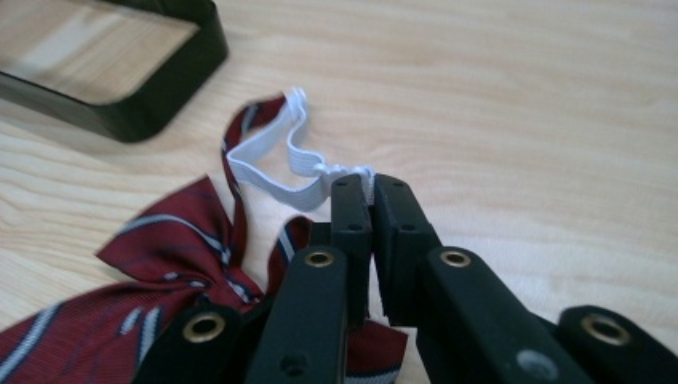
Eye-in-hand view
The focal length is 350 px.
Q1. Any white elastic strap in view?
A1. yes

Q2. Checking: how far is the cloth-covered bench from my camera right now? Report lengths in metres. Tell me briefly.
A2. This photo doesn't show any cloth-covered bench.

